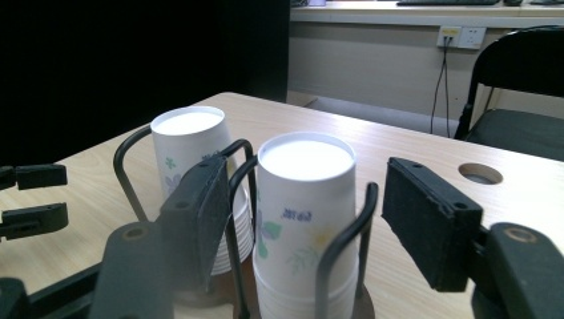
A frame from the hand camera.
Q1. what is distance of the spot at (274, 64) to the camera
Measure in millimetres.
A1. 1432 mm

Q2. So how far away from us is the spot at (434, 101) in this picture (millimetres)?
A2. 1419 mm

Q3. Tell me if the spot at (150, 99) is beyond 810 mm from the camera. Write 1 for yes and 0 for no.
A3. 1

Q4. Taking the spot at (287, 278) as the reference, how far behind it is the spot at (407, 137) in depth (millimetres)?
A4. 298 mm

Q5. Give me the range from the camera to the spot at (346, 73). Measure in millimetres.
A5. 1610 mm

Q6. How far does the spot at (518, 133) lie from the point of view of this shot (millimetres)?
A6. 923 mm

